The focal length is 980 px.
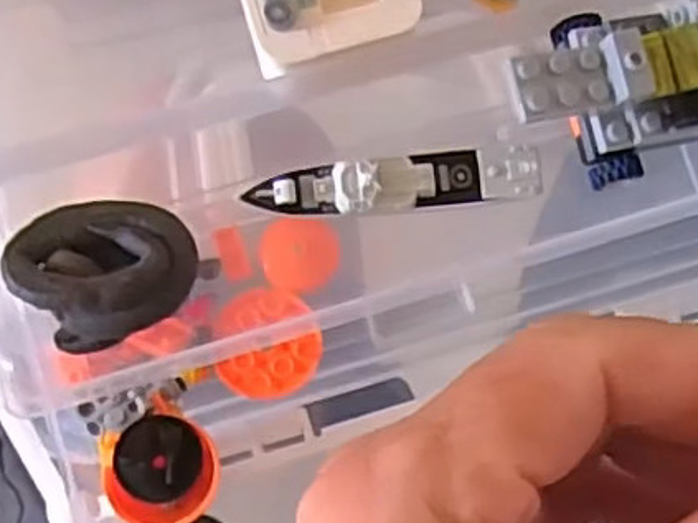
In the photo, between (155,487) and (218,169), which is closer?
(155,487)

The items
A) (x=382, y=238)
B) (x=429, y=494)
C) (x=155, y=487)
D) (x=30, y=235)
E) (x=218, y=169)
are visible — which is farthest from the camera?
(x=382, y=238)

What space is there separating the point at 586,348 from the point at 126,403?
14.9cm

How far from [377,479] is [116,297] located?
0.319 ft

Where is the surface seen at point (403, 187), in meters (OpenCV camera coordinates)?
(0.014, -0.019, 0.250)

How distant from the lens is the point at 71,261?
0.24m

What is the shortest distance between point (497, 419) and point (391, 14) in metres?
0.12

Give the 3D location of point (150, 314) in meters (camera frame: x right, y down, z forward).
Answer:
(-0.048, 0.013, 0.240)

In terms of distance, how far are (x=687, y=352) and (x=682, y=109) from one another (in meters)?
0.09

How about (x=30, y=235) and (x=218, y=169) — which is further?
(x=218, y=169)

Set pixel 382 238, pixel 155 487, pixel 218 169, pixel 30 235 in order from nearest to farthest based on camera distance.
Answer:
pixel 30 235
pixel 155 487
pixel 218 169
pixel 382 238

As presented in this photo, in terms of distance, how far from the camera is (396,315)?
0.35 m

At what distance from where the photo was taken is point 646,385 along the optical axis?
17.1cm

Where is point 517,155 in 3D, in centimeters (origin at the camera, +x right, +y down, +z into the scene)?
(4.4, -2.7, 25.2)

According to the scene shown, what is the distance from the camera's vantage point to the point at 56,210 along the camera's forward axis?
243 mm

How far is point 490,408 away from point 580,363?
18mm

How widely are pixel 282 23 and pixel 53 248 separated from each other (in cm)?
7.7

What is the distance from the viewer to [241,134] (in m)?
0.36

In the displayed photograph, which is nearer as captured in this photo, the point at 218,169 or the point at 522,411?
the point at 522,411

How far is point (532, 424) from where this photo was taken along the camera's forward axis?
0.537 ft

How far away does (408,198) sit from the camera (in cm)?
25.0

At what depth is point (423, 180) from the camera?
0.25 m

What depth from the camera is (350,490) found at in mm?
164
